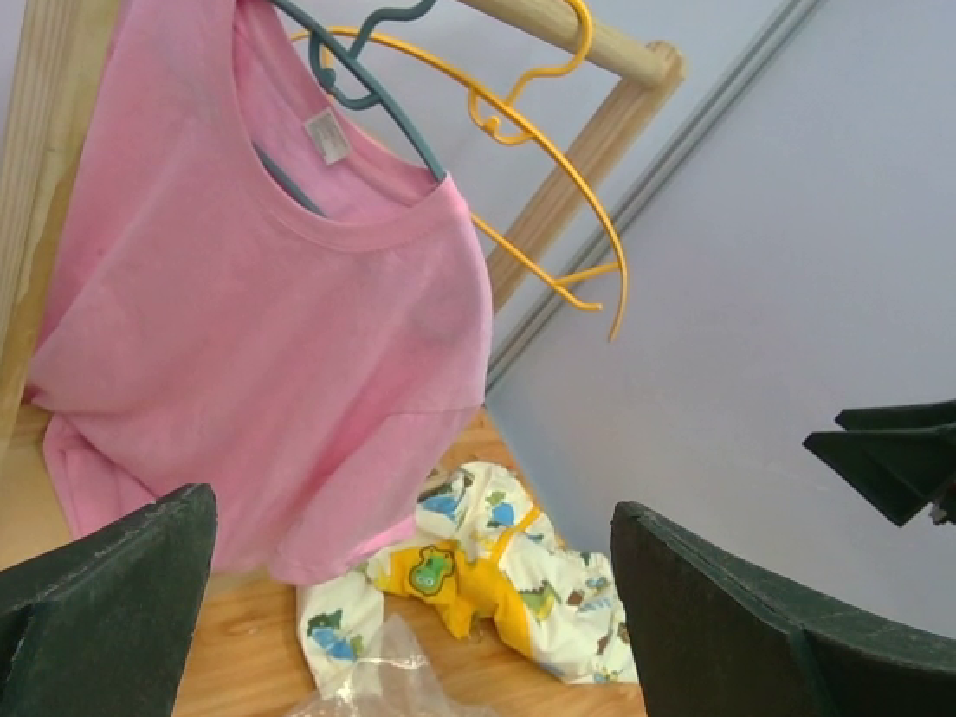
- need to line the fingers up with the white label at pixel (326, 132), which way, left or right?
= left
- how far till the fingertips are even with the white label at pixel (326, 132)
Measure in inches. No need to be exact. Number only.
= 13
